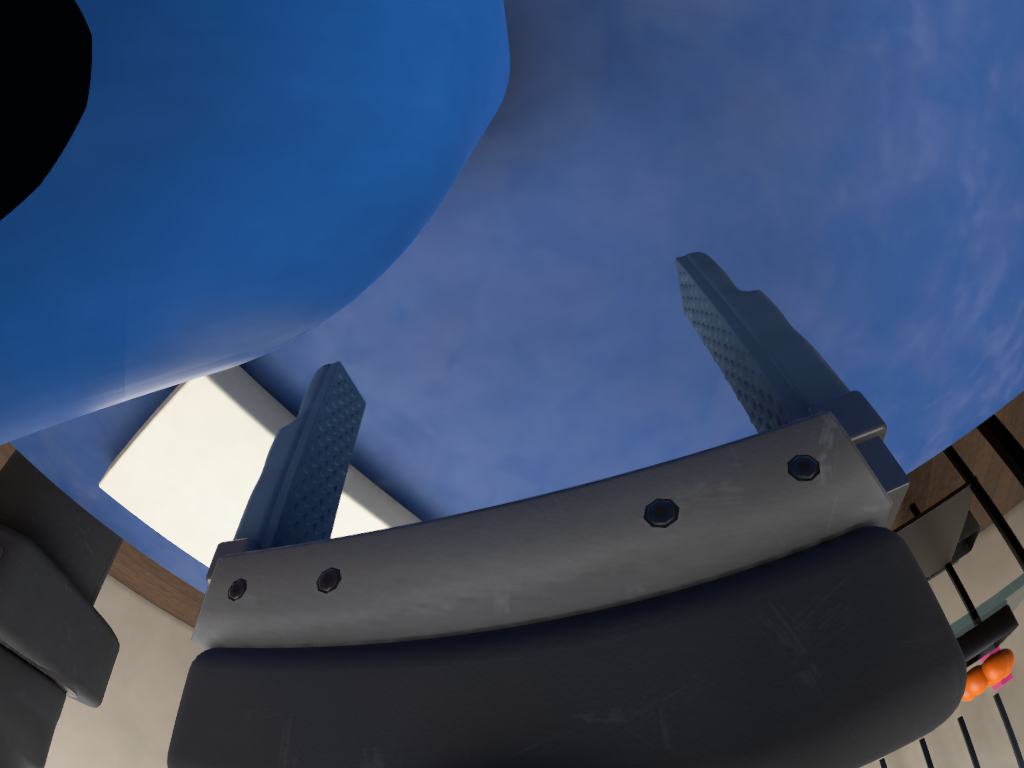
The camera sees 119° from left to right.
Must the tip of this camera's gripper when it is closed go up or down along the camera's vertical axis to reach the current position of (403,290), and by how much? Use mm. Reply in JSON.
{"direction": "up", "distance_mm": 23}

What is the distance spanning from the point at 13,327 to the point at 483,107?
0.039 m

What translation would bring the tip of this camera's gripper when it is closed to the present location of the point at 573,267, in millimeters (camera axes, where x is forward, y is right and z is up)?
(41, 26, 32)

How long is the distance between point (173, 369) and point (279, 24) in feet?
0.074

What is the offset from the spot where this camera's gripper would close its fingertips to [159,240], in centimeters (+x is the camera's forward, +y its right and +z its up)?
(-13.7, -1.4, -0.9)

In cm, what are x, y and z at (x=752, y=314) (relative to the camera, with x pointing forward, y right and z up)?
(10.5, 5.6, 1.6)

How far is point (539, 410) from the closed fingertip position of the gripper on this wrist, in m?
0.092

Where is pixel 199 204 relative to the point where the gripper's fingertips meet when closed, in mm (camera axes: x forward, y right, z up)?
(-136, -13, -8)

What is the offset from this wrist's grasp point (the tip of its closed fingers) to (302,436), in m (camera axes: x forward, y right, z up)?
(-0.026, -0.057, -0.030)

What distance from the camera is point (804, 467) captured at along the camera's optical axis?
0.057m

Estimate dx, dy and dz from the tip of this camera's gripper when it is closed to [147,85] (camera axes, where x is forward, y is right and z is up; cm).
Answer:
(-14.2, -1.2, -0.5)

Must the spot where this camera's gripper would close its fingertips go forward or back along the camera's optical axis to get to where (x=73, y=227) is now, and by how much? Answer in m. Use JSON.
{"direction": "back", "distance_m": 0.141}

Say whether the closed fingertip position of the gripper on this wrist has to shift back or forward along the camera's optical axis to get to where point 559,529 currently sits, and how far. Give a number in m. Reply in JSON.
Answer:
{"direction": "back", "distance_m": 0.089}

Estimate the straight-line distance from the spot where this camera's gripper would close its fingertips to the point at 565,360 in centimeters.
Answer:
7.4

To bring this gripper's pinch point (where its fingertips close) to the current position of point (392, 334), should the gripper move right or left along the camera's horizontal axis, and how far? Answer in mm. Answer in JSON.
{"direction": "left", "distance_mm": 51}

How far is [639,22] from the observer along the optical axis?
13.6 cm

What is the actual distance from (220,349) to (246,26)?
0.074 feet

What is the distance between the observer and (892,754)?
60.47 inches

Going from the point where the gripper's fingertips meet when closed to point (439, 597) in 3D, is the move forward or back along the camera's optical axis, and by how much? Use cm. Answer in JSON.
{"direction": "back", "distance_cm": 9.2}

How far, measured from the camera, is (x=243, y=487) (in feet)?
0.777
